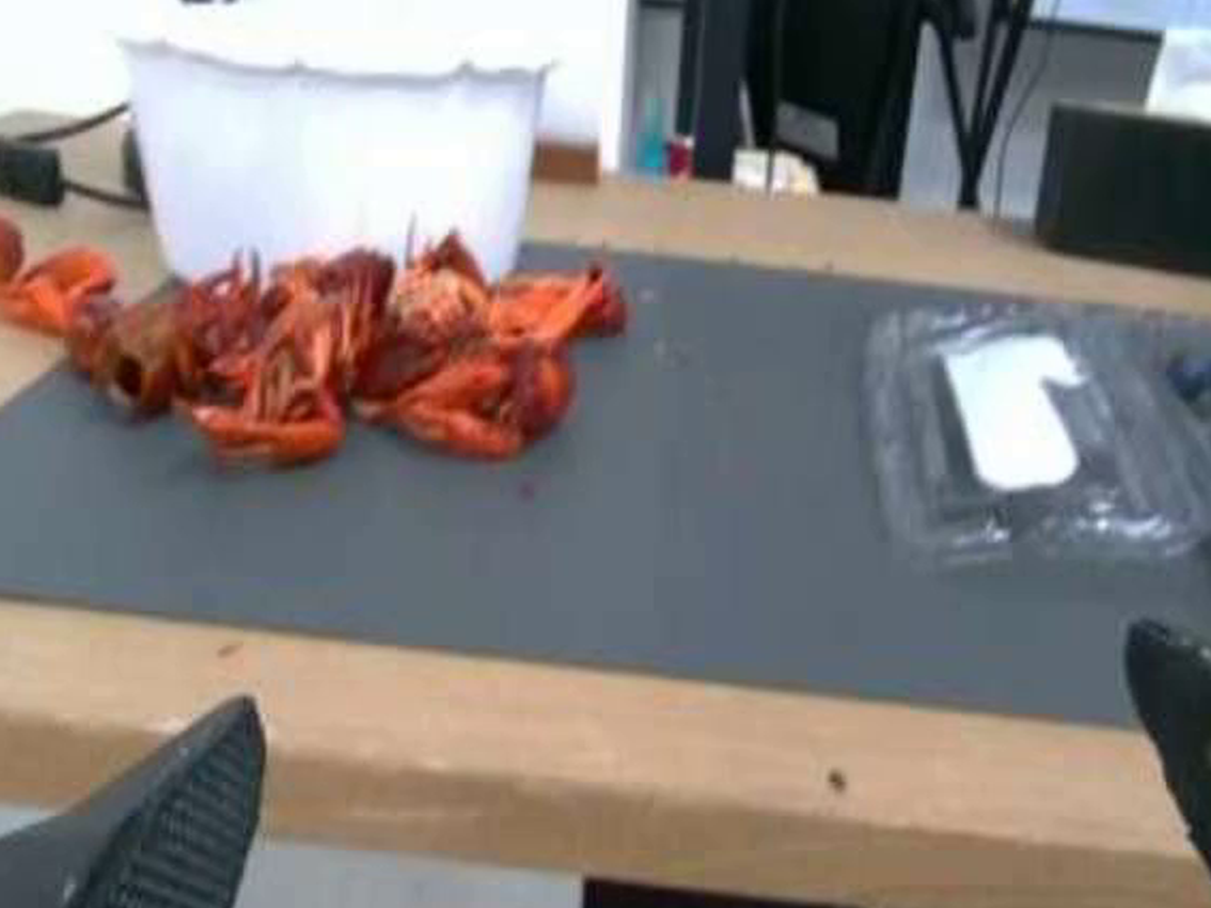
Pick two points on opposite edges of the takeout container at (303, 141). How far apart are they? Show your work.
Actual size ≈ 19.5 cm
Edges: (139, 141), (532, 141)
Size in the image = 532 - 139 = 393 px
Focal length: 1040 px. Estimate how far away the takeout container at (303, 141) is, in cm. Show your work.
Depth = focal length · actual size / size in the image = 1040 · 19.5 / 393 = 51.6 cm
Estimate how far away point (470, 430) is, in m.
0.396
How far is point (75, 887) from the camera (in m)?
0.083
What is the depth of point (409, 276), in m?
0.470
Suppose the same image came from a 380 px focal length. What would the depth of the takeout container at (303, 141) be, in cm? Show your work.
Depth = focal length · actual size / size in the image = 380 · 19.5 / 393 = 18.9 cm
